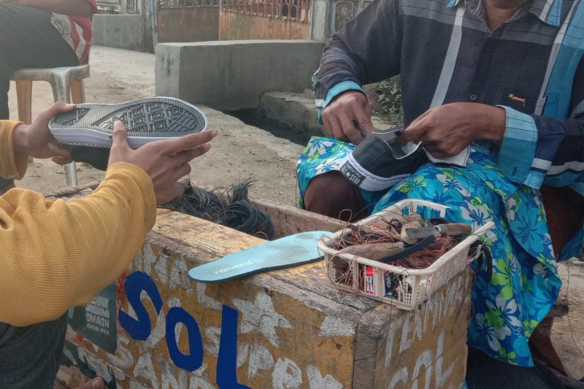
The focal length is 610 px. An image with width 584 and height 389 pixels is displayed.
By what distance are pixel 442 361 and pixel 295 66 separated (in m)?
5.21

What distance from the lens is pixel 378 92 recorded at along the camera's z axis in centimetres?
582

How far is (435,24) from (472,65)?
0.67 feet

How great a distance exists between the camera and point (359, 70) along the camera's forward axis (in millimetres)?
2305

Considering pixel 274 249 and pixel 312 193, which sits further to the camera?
pixel 312 193

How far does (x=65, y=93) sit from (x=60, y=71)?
123mm

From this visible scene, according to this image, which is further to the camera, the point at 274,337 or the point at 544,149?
the point at 544,149

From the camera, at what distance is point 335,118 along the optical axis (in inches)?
82.4

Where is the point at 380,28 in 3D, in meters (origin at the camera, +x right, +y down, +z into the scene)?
(0.32, -0.61, 2.21)

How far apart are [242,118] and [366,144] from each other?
4.56 meters

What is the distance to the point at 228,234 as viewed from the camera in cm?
171

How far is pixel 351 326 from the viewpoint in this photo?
4.09 feet

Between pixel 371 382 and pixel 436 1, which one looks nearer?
pixel 371 382

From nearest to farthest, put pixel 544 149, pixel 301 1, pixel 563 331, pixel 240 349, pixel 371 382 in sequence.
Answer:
pixel 371 382, pixel 240 349, pixel 544 149, pixel 563 331, pixel 301 1

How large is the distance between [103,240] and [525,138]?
1.21m

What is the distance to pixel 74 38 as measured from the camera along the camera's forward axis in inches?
138

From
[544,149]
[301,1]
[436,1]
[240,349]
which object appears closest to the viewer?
[240,349]

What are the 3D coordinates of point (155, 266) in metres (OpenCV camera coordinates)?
(-0.37, 0.19, 1.64)

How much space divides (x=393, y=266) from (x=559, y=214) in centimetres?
95

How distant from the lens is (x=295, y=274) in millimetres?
1436

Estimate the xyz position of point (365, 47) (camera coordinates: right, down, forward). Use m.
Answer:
(0.27, -0.55, 2.26)

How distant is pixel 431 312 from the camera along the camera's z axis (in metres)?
1.42

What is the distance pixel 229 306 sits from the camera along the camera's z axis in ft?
4.82
